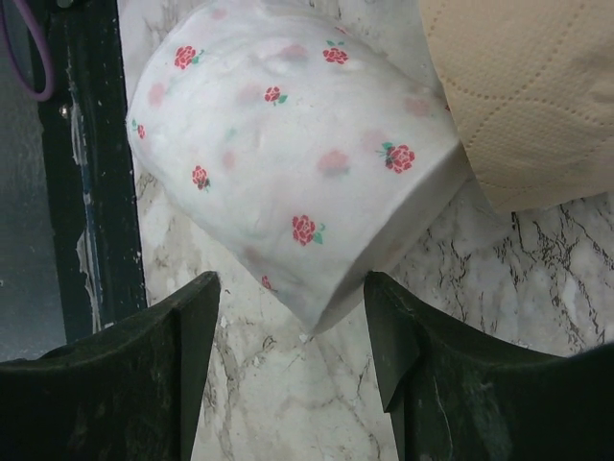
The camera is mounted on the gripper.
Taken left-right from the claw, the tan roll at (528, 96) is located 6.0 cm right.
The white rose-printed paper roll at (288, 154) lies ahead of the gripper tips, along the gripper axis, by 1.5 cm.
In this image, the depth of the tan roll at (528, 96) is roughly 9.1 cm.
